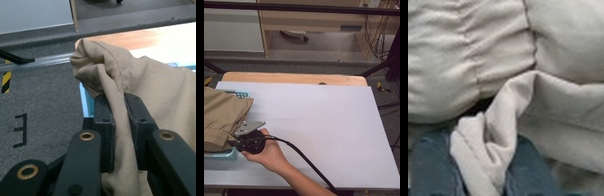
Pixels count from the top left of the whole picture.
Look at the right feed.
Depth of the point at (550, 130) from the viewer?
4.3 in
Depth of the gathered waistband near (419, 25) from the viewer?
3.7 in
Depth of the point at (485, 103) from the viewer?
4.2 in
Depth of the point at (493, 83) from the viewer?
4.0 in
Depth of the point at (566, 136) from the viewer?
4.3 in
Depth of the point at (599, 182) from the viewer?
4.7 in
